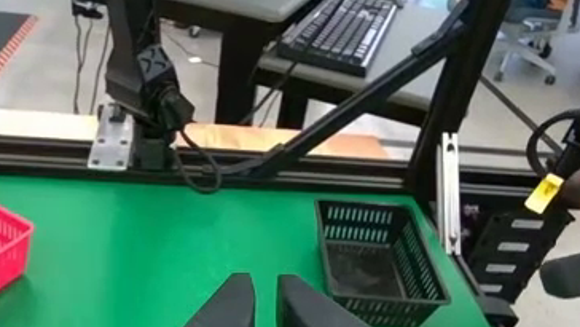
Pick the nearer of the surface at (579, 55) and the surface at (354, 224). Answer: The surface at (354, 224), it seems.
Pick the nearer of the surface at (147, 214) and the surface at (376, 112). Answer: The surface at (147, 214), it seems.
Pick the nearer of the surface at (88, 195) and the surface at (542, 48). Answer: The surface at (88, 195), it seems.
the depth at the surface at (83, 181)? Answer: Depth: 61.3 centimeters.
